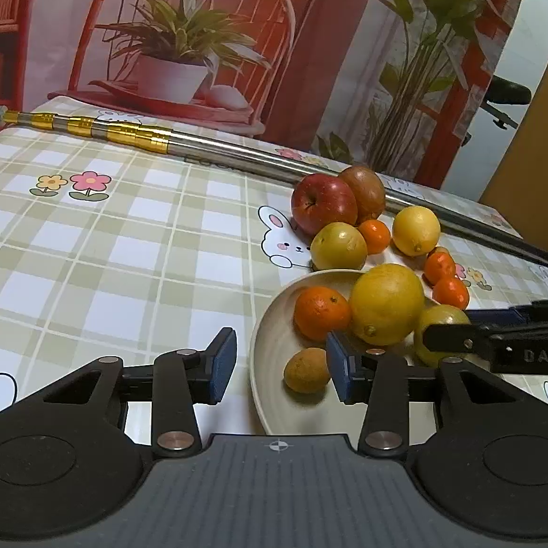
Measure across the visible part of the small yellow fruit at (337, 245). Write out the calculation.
Physical size: about 4.6 cm
Edges: (310, 246), (366, 245)
Apparent size = sqrt((366 - 310)^2 + (246 - 245)^2) = 56 px
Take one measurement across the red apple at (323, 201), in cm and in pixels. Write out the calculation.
Physical size: about 5.9 cm
Edges: (291, 210), (353, 194)
Apparent size = sqrt((353 - 291)^2 + (210 - 194)^2) = 64 px
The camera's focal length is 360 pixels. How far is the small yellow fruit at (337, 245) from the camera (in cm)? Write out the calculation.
Depth = focal length * physical size / apparent size = 360 * 4.6 / 56 = 29.6 cm
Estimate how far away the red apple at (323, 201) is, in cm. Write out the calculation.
Depth = focal length * physical size / apparent size = 360 * 5.9 / 64 = 33.2 cm
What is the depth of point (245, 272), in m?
0.273
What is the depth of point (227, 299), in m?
0.245
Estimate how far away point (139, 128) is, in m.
0.375
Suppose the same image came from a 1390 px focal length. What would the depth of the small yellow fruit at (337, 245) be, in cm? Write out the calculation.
Depth = focal length * physical size / apparent size = 1390 * 4.6 / 56 = 114.2 cm
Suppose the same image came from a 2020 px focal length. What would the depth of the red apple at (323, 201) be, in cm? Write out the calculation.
Depth = focal length * physical size / apparent size = 2020 * 5.9 / 64 = 186.2 cm
